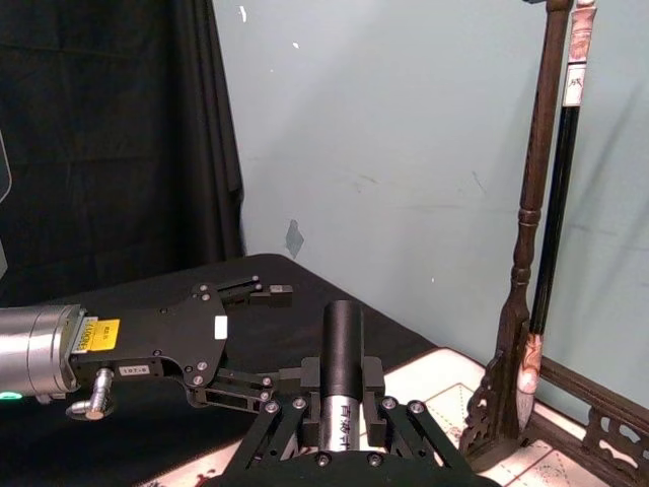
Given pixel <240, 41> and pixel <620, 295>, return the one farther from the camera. Pixel <240, 41>
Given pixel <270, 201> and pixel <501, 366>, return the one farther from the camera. Pixel <270, 201>
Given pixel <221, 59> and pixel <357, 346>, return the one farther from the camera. Pixel <221, 59>
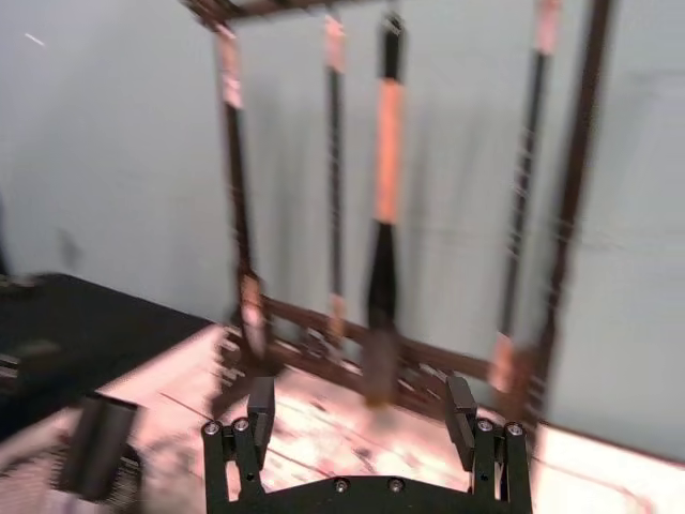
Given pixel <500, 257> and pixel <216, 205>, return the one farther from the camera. Pixel <216, 205>
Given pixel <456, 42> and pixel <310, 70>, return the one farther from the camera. Pixel <310, 70>
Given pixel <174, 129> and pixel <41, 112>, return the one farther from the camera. Pixel <41, 112>
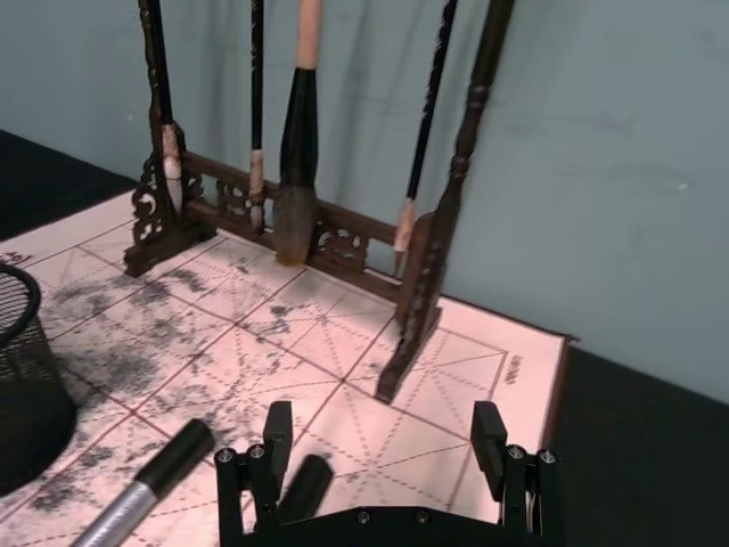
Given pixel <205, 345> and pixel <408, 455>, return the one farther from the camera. Pixel <205, 345>
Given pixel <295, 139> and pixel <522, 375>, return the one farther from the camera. Pixel <522, 375>
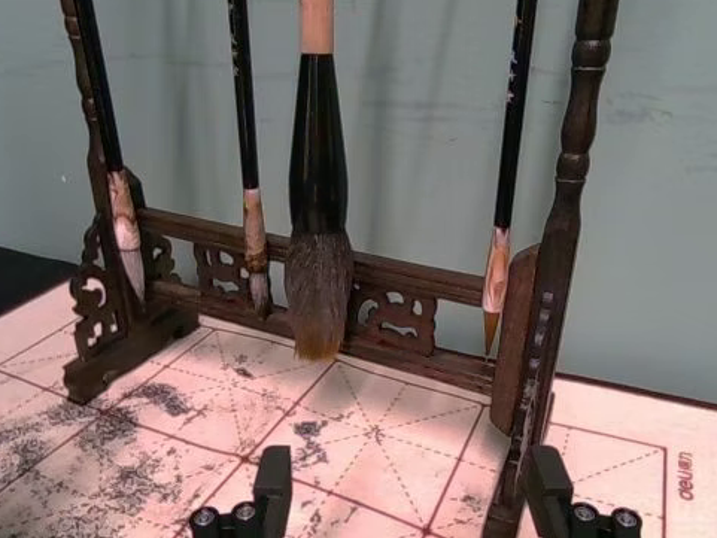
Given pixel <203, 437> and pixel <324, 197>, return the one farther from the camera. Pixel <203, 437>
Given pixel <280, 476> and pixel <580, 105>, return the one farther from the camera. Pixel <580, 105>
